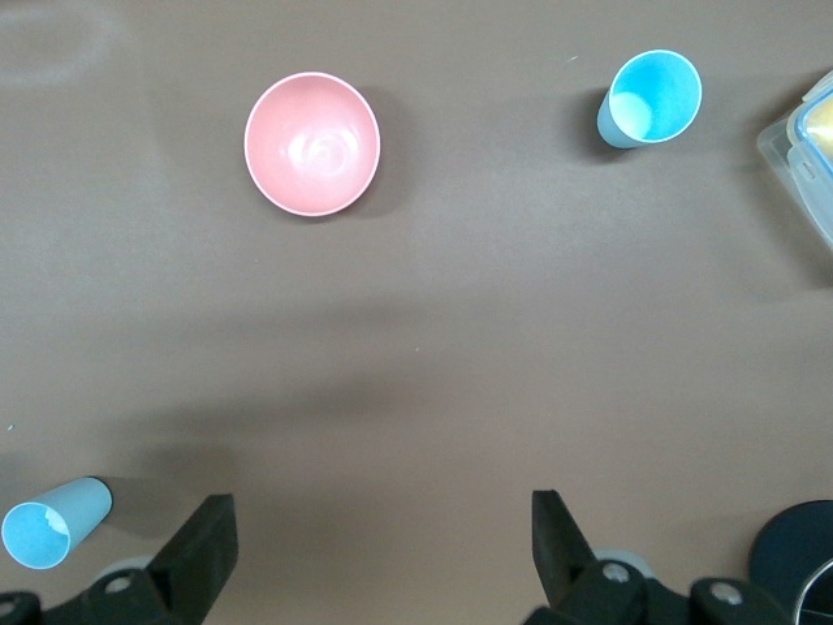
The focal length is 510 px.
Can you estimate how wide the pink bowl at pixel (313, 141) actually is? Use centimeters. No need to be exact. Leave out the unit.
13

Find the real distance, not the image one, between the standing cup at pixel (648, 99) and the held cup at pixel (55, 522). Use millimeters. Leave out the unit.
786

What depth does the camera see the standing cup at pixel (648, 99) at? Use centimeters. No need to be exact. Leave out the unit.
48

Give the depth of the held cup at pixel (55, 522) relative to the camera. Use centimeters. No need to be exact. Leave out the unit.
57

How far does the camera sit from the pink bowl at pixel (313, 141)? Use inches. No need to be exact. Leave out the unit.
20

